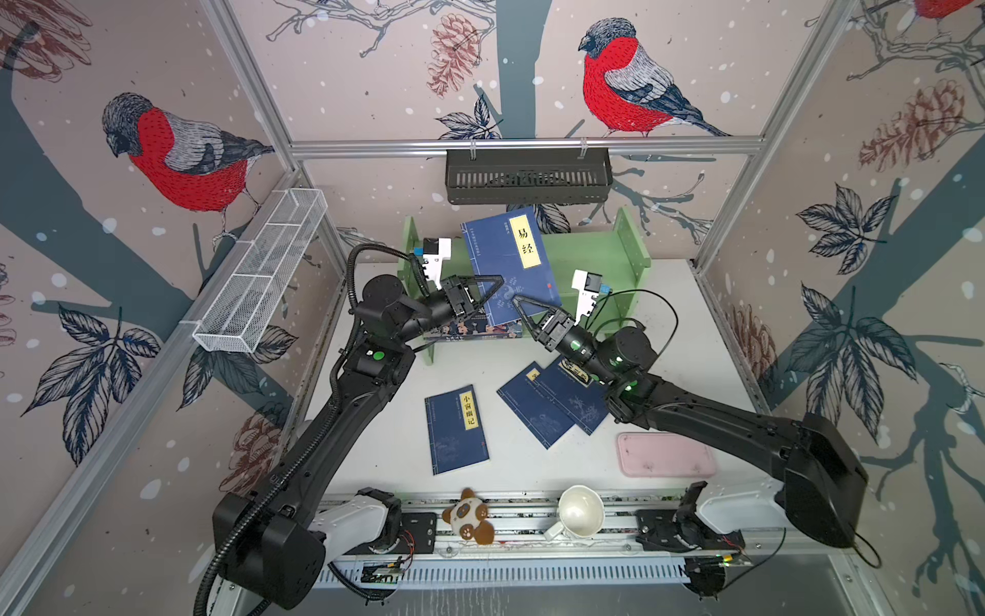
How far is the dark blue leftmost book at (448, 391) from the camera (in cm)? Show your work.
True span ≈ 12.2 cm
Opposite edges: (424, 399), (472, 383)
Apparent span = √((472 − 424)² + (399 − 383)²) = 51 px
Focal length ≈ 370 px
Depth = focal length × true span / apparent span = 370 × 12.2 / 51 = 88.5 cm
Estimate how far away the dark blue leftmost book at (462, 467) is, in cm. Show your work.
True span ≈ 12.6 cm
Opposite edges: (434, 476), (489, 458)
Apparent span = √((489 − 434)² + (476 − 458)²) = 58 px
Depth = focal length × true span / apparent span = 370 × 12.6 / 58 = 80.4 cm
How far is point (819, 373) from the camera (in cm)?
79.2
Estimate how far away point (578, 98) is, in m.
0.887
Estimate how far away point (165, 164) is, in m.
0.633
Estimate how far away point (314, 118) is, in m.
0.904
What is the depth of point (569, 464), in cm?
82.9
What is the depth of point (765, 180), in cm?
98.6
